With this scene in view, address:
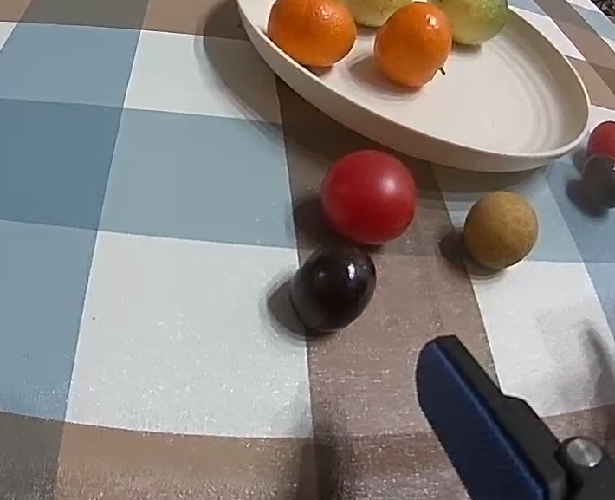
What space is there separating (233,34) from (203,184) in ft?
0.362

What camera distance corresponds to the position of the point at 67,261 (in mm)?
152

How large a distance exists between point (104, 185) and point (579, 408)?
187mm

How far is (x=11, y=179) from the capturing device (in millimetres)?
164

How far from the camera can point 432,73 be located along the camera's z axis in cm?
23.8

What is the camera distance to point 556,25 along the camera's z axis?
39.5 cm

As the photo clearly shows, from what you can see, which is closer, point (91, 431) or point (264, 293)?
point (91, 431)

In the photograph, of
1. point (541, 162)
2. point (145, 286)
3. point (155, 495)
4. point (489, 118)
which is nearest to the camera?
point (155, 495)

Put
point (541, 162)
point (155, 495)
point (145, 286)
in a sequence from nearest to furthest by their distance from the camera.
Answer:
point (155, 495) → point (145, 286) → point (541, 162)

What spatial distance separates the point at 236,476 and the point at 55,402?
5.1cm

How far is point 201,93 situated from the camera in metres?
0.218

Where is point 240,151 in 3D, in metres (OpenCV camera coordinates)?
(-0.026, -0.038, 0.201)

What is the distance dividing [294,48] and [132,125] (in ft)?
0.262

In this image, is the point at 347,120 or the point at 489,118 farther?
the point at 489,118

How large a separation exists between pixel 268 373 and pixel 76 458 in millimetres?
57

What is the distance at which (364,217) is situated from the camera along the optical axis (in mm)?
170

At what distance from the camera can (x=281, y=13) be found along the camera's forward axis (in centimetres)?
21.7

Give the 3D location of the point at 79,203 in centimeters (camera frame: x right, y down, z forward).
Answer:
(-7.6, -1.5, 16.6)

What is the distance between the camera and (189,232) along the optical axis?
6.75 inches

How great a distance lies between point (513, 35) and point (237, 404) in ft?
0.939

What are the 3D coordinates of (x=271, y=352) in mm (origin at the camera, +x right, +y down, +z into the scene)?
(-10, 30, 153)

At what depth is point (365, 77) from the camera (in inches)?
9.83
